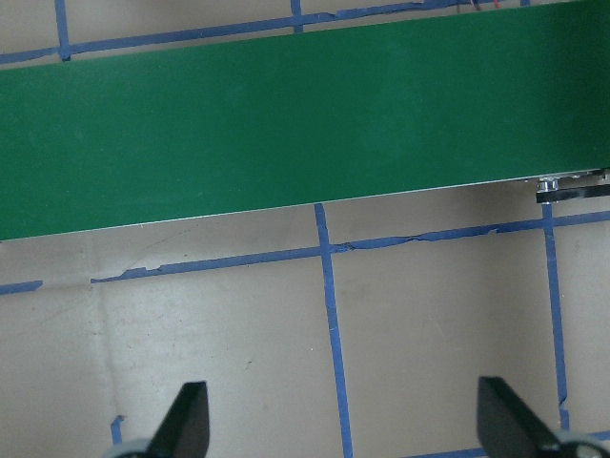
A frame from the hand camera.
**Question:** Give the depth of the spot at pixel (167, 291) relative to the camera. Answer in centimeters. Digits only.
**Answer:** 47.4

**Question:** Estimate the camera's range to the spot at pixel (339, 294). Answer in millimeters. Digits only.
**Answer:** 476

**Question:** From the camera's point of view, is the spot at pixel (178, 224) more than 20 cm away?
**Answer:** yes

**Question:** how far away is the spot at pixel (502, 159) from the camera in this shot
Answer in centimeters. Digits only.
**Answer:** 39.8

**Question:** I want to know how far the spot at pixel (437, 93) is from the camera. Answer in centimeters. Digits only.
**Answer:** 39.6

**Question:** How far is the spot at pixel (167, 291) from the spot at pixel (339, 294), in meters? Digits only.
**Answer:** 0.186

